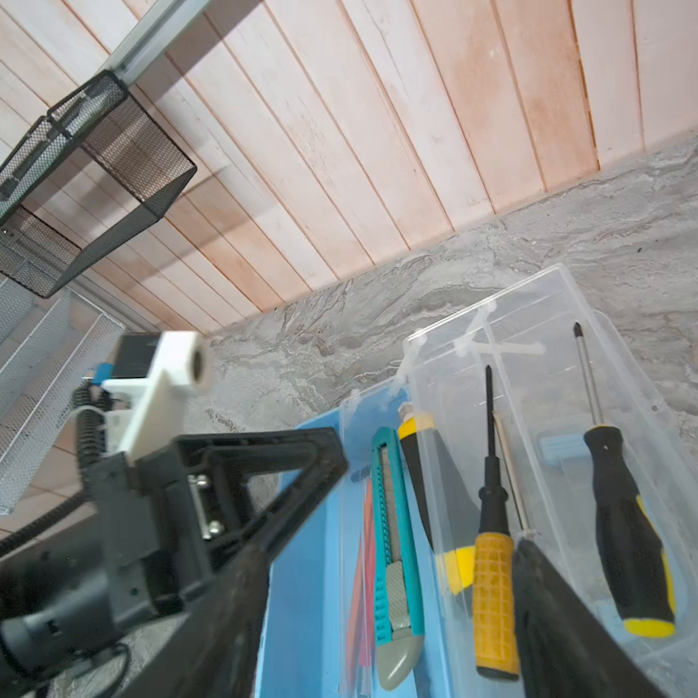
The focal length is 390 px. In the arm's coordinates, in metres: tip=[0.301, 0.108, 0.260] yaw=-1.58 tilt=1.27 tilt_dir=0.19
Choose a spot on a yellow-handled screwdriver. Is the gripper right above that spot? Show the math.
Yellow-handled screwdriver: at (497, 591)
Where the gripper would land: (587, 664)
Offset right in the picture ≈ -0.010 m
Offset up in the picture ≈ 0.017 m
Picture right, in the arm's axes = (cos(yaw), sin(yaw)) = (cos(-1.58), sin(-1.58)) = (-0.009, -1.000)
Picture up, in the arm's axes = (-sin(yaw), cos(yaw)) = (1.000, -0.009)
Move = offset right × picture right + offset up × picture up = -0.010 × (-0.009, -1.000) + 0.017 × (1.000, -0.009) = (0.017, 0.010) m
Target = tip + move = (0.301, 0.108) + (0.017, 0.010) = (0.318, 0.118) m
Distance to move = √(0.017² + 0.010²) = 0.01972 m
Lined up (within 0.02 m)? 0.01972 < 0.02, so yes
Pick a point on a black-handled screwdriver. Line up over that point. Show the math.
Black-handled screwdriver: at (628, 524)
Where the gripper would land: (587, 664)
Offset right in the picture ≈ 0.054 m
Offset up in the picture ≈ 0.031 m
Picture right, in the arm's axes = (cos(yaw), sin(yaw)) = (cos(-1.58), sin(-1.58)) = (-0.009, -1.000)
Picture up, in the arm's axes = (-sin(yaw), cos(yaw)) = (1.000, -0.009)
Move = offset right × picture right + offset up × picture up = 0.054 × (-0.009, -1.000) + 0.031 × (1.000, -0.009) = (0.031, -0.054) m
Target = tip + move = (0.301, 0.108) + (0.031, -0.054) = (0.332, 0.054) m
Distance to move = √(0.031² + (-0.054)²) = 0.062 m
Lined up before moving (within 0.02 m)? 0.062 ≥ 0.02, so no
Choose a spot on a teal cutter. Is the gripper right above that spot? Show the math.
Teal cutter: at (395, 545)
Where the gripper would land: (587, 664)
Offset right in the picture ≈ -0.090 m
Offset up in the picture ≈ 0.060 m
Picture right, in the arm's axes = (cos(yaw), sin(yaw)) = (cos(-1.58), sin(-1.58)) = (-0.009, -1.000)
Picture up, in the arm's axes = (-sin(yaw), cos(yaw)) = (1.000, -0.009)
Move = offset right × picture right + offset up × picture up = -0.090 × (-0.009, -1.000) + 0.060 × (1.000, -0.009) = (0.061, 0.089) m
Target = tip + move = (0.301, 0.108) + (0.061, 0.089) = (0.362, 0.197) m
Distance to move = √(0.061² + 0.089²) = 0.108 m
Lined up (within 0.02 m)? 0.108 ≥ 0.02, so no
